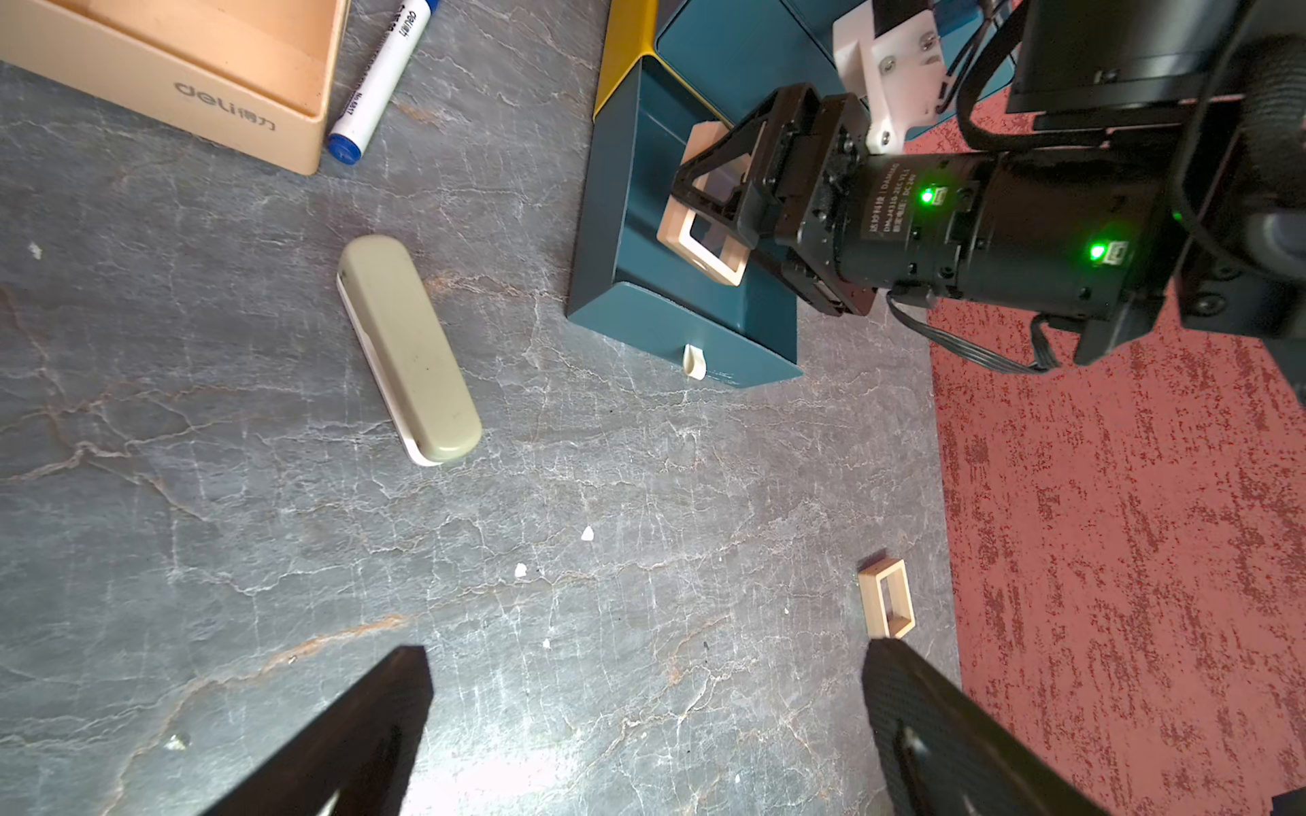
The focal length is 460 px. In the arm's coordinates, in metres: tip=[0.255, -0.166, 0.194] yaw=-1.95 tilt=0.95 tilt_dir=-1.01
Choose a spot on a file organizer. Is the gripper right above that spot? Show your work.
File organizer: at (211, 91)
Where the gripper would land: (417, 583)
Error right in the image ≈ -0.107 m
Error up in the image ≈ 0.184 m
Image right, in the arm's axes = (cos(yaw), sin(yaw)) = (cos(-1.95), sin(-1.95)) = (-0.370, -0.929)
Image up, in the arm's axes = (-sin(yaw), cos(yaw)) = (0.929, -0.370)
Move = error right · image right + error up · image up = -0.107 · (-0.370, -0.929) + 0.184 · (0.929, -0.370) = (0.211, 0.031) m
New position = tip + move = (0.255, -0.166) + (0.211, 0.031) = (0.466, -0.135) m
Length of the move = √(0.211² + 0.031²) = 0.213 m
Lined up (within 0.02 m)? 0.213 ≥ 0.02, so no
